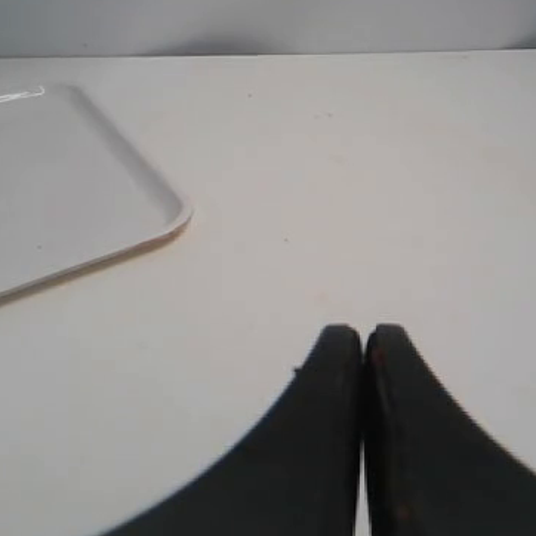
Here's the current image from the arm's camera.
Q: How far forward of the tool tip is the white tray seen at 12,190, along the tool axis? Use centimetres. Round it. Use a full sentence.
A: Depth-wise, along the approach, the white tray seen at 12,190 lies in front of the fingers by 37cm.
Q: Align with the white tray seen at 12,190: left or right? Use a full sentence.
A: Measured against the claw, the white tray seen at 12,190 lies left.
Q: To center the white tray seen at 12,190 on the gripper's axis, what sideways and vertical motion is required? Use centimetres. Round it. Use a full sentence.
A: The in-plane displacement from the gripper axis to the white tray seen at 12,190 amounts to 22cm to the left and 8cm down.
